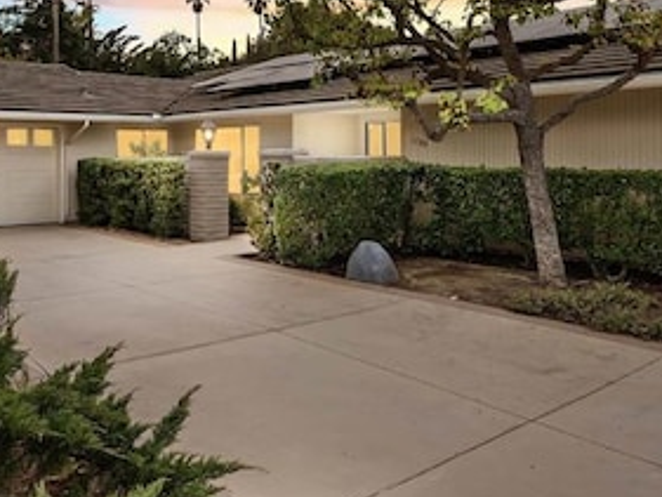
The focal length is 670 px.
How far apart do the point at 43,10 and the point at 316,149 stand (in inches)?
981

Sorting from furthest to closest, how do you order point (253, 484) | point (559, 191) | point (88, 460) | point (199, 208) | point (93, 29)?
point (93, 29), point (199, 208), point (559, 191), point (253, 484), point (88, 460)

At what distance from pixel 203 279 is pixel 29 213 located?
8.29 meters

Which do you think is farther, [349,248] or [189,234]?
[189,234]

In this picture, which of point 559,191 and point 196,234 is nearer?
point 559,191

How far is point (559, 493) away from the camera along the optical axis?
3.84 meters

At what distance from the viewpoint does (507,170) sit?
988 cm

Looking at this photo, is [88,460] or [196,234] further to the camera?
[196,234]

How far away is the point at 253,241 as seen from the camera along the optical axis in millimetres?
11475

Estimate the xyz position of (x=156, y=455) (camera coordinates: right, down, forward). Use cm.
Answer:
(-67, 77, 258)

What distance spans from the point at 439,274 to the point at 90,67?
29151 mm

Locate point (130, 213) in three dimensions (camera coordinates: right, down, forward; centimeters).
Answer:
(-430, -77, 1392)

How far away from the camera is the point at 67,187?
1577cm

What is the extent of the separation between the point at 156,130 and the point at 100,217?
3.77 m

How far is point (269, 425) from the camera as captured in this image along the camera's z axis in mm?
4532

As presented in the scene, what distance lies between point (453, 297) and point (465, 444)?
4099mm

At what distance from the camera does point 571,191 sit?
30.8ft

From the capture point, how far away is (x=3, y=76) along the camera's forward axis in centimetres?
1637

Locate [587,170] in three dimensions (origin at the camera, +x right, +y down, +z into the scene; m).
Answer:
(3.32, -1.08, 9.33)

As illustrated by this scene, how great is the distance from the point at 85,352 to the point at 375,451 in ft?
9.97

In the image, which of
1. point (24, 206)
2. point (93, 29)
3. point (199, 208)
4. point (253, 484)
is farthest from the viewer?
point (93, 29)

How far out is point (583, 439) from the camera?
4537mm

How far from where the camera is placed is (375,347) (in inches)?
248
